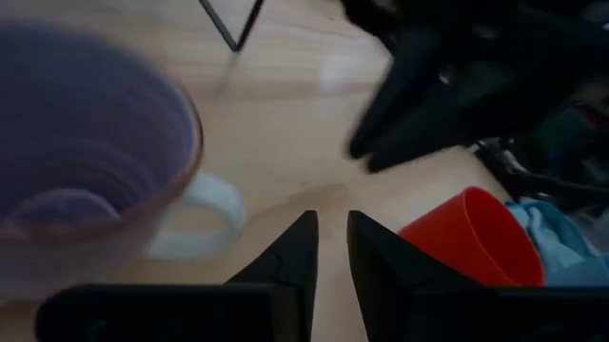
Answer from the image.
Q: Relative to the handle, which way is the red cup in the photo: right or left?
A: right
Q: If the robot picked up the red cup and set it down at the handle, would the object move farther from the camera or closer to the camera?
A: closer
